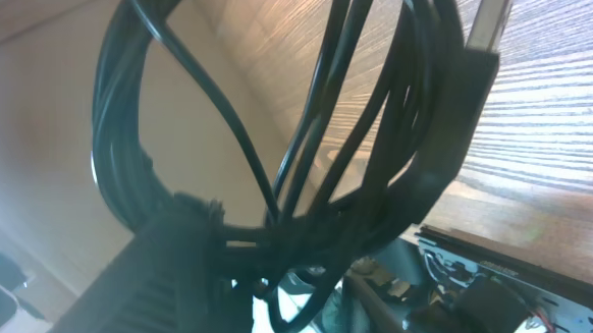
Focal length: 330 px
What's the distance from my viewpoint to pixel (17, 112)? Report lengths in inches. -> 25.9
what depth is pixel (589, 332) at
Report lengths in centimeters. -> 29.5
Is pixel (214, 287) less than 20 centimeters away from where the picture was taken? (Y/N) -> Y
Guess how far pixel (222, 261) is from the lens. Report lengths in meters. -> 0.098
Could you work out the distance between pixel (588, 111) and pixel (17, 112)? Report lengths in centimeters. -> 86.9
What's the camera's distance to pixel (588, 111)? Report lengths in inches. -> 8.4
